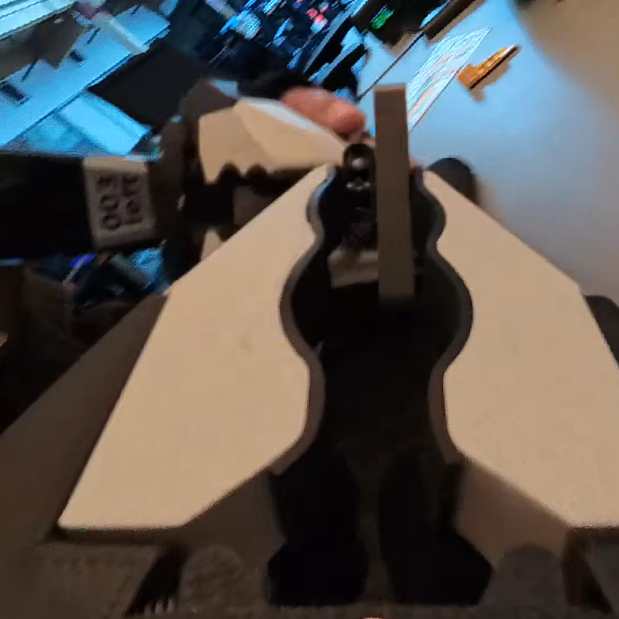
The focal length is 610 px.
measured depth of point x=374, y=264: 20.3 cm
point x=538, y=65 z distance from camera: 39.3 cm
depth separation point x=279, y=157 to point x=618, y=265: 5.5 cm
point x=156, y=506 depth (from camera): 7.1 cm
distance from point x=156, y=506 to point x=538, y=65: 41.5 cm
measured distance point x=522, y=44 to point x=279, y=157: 36.1 cm
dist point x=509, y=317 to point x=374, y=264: 11.6 cm
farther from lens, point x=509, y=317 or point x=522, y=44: point x=522, y=44
